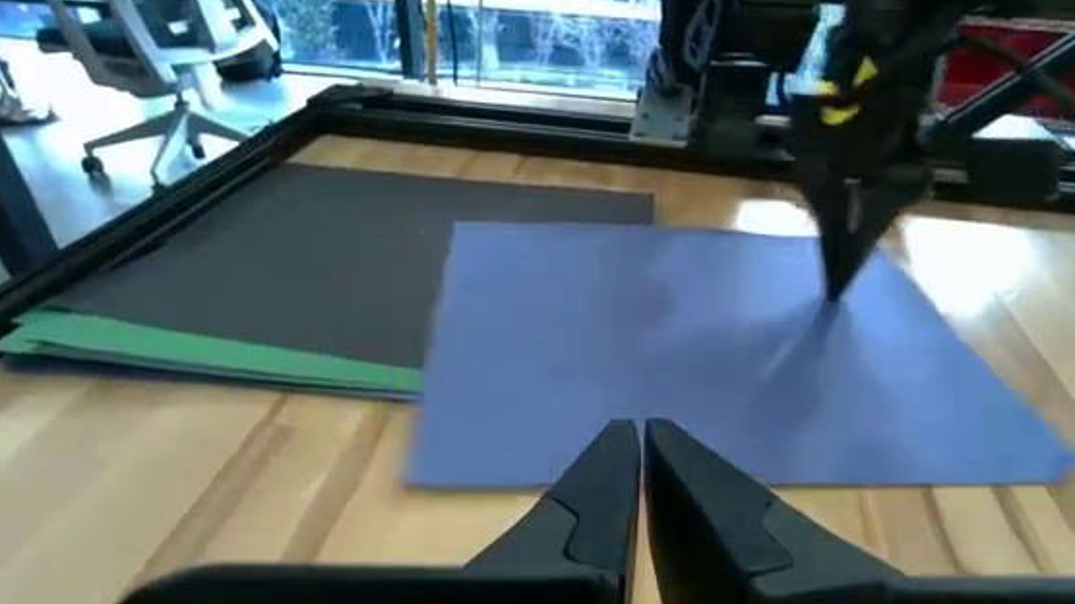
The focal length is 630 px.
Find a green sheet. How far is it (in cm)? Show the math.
Pixel: (64, 328)
Endpoints: (16, 330), (418, 373)
Size in pixels = √((418 − 16)² + (373 − 330)²) = 404 px
Actual size ≈ 19.7 cm
Distance = focal length × actual size / size in pixels = 630 × 19.7 / 404 = 30.7 cm
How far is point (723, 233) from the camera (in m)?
0.458
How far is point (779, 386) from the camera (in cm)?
32.3
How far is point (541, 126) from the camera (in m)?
0.566
